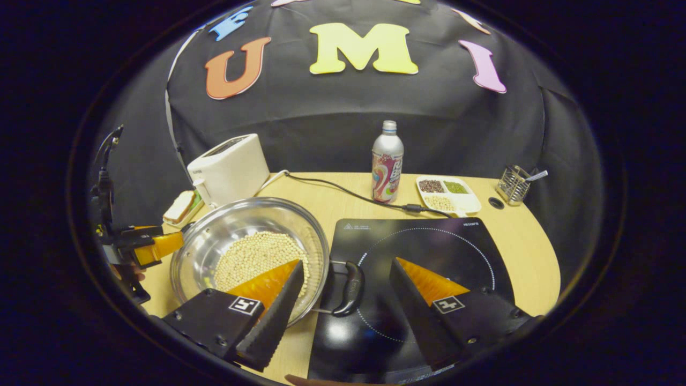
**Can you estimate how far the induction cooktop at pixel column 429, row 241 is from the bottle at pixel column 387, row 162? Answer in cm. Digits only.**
19.4

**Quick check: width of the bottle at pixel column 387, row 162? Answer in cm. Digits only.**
6.4

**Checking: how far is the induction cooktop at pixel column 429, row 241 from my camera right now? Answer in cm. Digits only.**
23.9

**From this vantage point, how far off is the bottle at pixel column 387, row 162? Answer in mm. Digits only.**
340

